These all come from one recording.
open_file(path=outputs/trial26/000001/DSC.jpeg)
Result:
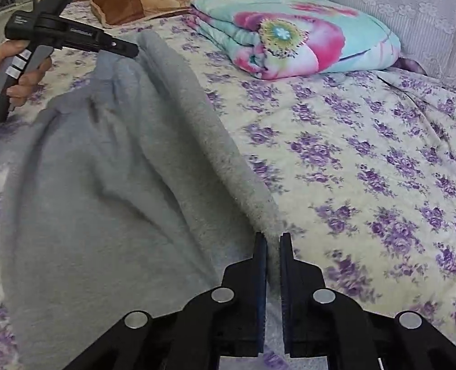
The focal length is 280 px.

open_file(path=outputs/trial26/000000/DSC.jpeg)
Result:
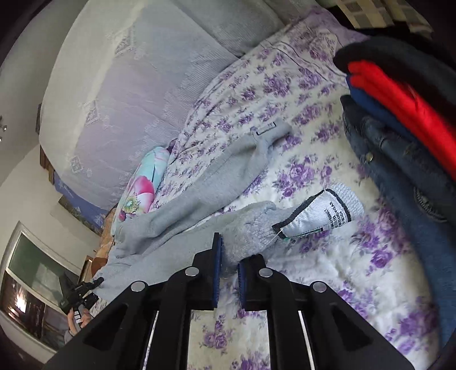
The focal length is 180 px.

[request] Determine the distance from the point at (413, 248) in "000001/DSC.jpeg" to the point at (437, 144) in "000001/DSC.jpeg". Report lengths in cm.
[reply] Approx. 25.8cm.
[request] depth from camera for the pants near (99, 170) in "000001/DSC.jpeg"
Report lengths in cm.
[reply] Approx. 28.7cm.
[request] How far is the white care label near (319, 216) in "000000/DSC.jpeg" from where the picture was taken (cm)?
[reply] Approx. 10.0cm.
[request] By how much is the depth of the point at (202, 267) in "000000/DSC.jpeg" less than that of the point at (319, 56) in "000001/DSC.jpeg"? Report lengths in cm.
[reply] 38.9cm.
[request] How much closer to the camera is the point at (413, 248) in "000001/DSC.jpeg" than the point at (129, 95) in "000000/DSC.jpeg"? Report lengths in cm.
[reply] 38.1cm.
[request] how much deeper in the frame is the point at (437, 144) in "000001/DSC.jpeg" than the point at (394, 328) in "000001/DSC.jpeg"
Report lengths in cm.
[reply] Approx. 34.7cm.
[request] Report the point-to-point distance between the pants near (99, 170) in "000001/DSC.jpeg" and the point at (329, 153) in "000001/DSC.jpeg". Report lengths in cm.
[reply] Approx. 30.4cm.
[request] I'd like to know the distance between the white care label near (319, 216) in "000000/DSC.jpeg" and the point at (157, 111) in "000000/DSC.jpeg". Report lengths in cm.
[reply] Approx. 85.5cm.
